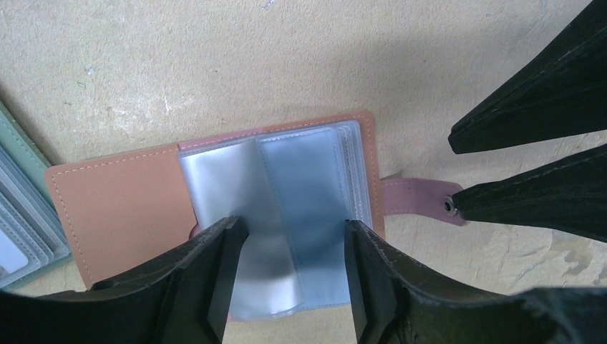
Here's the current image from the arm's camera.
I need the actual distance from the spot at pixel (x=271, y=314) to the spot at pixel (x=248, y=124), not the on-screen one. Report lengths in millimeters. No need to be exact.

99 millimetres.

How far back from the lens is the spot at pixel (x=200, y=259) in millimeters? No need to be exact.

92 millimetres.

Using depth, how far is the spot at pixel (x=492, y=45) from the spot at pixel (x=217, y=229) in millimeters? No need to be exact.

173 millimetres.

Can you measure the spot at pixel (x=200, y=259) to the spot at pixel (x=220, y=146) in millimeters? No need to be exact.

63 millimetres.

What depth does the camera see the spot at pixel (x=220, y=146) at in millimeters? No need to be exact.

142 millimetres.

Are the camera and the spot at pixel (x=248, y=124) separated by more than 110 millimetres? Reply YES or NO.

YES.

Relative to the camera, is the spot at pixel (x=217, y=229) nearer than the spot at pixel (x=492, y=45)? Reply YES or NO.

YES.

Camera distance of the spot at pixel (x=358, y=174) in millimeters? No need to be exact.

156 millimetres.

